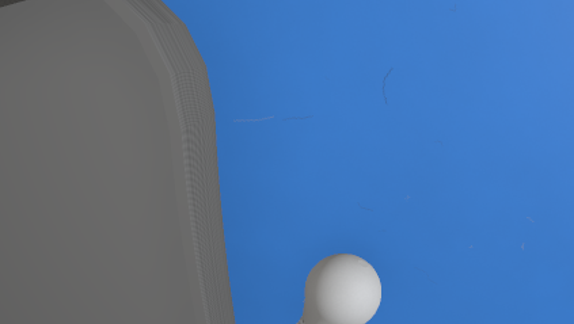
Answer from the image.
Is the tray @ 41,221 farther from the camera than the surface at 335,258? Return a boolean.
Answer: true
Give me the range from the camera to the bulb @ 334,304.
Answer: 15.6 cm
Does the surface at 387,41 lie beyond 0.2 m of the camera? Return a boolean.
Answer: false
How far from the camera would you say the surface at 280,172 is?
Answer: 17.8 cm
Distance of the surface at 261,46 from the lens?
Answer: 16.5 cm
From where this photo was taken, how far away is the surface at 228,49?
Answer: 16.8 cm
